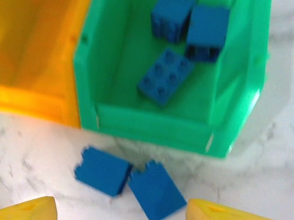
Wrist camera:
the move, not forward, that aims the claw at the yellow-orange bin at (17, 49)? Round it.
Left by 12 centimetres, up by 5 centimetres.
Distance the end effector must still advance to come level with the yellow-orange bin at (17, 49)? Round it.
19 centimetres.
